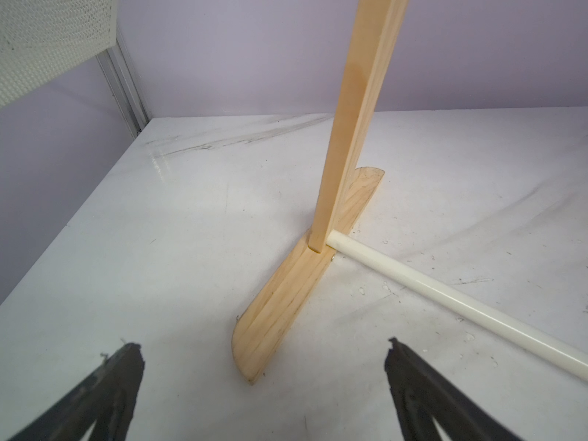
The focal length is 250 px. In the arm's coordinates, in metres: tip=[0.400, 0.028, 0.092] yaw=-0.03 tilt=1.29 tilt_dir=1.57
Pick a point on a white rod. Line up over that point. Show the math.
White rod: pixel (561, 350)
Where the gripper would land: (278, 406)
Gap right in the image: about 0.176 m
Gap up in the image: about 0.024 m
Image right, in the arm's axes = (cos(yaw), sin(yaw)) = (cos(-0.03), sin(-0.03)) = (1.000, -0.030)
Image up, in the arm's axes = (-sin(yaw), cos(yaw)) = (0.030, 1.000)
Move = gap right * image right + gap up * image up = 0.176 * (1.000, -0.030) + 0.024 * (0.030, 1.000) = (0.177, 0.019) m
New position = tip + move = (0.400, 0.028) + (0.177, 0.019) = (0.577, 0.047) m
Length of the move = sqrt(0.177^2 + 0.019^2) = 0.178 m
Already lined up (within 0.02 m)? 0.178 >= 0.02, so no
